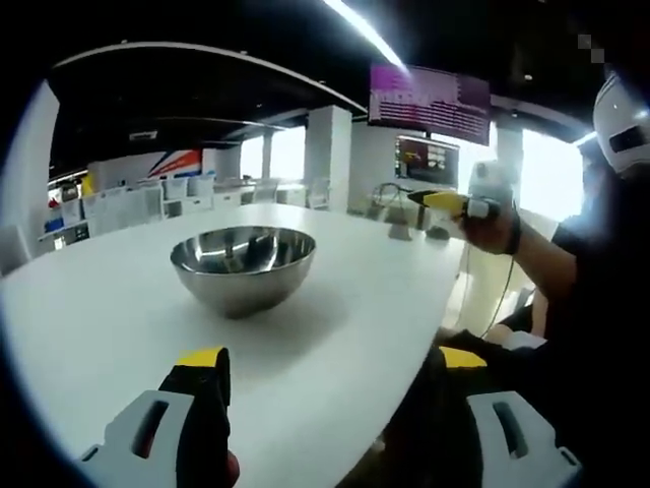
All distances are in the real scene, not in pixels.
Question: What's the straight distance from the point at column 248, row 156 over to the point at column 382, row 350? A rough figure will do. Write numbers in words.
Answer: six hundred fifty-seven centimetres

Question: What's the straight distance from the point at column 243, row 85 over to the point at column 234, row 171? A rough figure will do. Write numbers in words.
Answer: three hundred forty-three centimetres

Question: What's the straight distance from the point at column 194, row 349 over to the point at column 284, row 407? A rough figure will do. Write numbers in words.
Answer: twelve centimetres

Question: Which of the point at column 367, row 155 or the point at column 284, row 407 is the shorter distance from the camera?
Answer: the point at column 284, row 407

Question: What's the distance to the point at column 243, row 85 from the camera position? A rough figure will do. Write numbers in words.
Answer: two hundred seventy-nine centimetres

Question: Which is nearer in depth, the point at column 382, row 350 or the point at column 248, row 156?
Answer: the point at column 382, row 350

